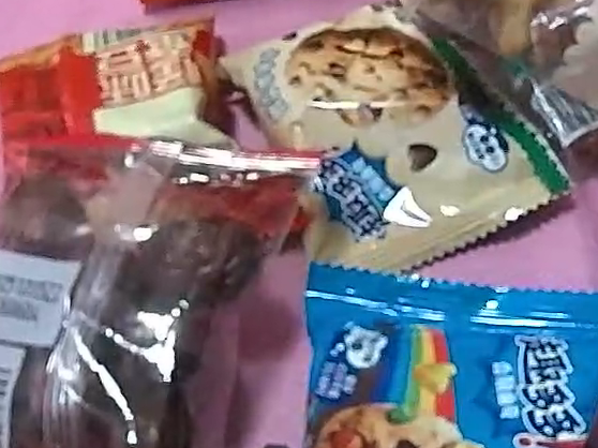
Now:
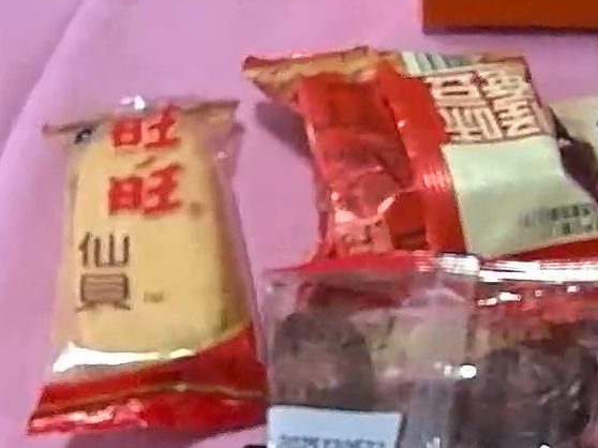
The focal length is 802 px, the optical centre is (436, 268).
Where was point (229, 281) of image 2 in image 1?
out of view
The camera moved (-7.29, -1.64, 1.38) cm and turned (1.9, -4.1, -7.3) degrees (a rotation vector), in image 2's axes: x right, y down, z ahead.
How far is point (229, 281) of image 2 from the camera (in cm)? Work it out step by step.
Same point in image 1: out of view, so can't triangulate
Estimated depth ≈ 18.1 cm
